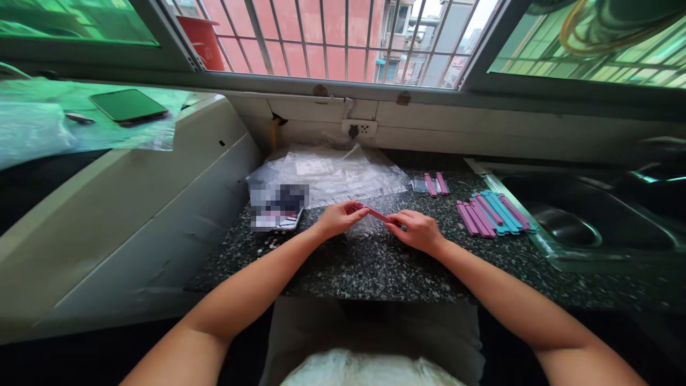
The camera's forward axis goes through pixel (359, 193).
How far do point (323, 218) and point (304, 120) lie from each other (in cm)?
53.6

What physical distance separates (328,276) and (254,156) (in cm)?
51.1

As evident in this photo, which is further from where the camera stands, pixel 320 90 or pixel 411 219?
pixel 320 90

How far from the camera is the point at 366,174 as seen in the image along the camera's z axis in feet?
1.661

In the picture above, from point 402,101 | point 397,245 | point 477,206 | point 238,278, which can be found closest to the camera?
point 238,278

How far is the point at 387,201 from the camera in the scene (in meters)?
0.442

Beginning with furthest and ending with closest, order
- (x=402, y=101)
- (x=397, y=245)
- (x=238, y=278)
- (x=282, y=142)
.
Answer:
(x=282, y=142) > (x=402, y=101) > (x=397, y=245) > (x=238, y=278)

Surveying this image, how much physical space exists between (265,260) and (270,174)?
322 mm

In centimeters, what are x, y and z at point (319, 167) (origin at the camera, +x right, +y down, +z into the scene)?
(-11.4, -9.8, 48.7)

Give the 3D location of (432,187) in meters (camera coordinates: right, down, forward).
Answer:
(0.212, -0.020, 0.485)

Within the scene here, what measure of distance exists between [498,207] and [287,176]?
0.561 m

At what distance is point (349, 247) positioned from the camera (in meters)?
0.338

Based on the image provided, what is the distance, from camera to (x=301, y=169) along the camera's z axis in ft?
1.582

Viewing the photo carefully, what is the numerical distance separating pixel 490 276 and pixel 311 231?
291 mm

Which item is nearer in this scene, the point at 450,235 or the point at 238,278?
the point at 238,278

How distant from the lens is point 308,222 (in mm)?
375

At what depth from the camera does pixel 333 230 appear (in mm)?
290

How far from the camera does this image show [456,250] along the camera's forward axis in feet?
0.942

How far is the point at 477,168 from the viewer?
0.589 m

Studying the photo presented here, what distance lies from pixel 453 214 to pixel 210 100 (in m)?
0.657

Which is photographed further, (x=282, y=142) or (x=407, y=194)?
(x=282, y=142)

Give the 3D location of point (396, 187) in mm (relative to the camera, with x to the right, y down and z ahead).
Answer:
(107, -20, 479)

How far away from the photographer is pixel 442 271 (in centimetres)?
31.4
